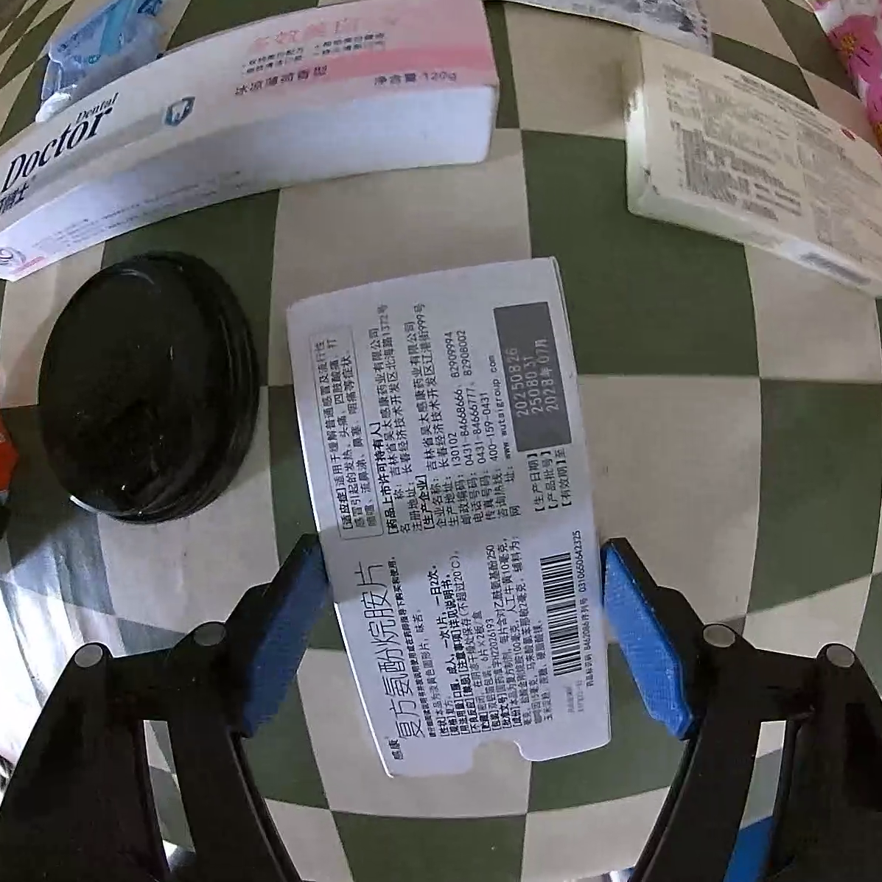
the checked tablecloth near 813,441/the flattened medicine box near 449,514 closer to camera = the flattened medicine box
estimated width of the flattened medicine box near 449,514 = 2.7 in
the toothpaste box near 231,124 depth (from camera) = 3.6 in
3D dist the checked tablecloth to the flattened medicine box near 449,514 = 5.4 in
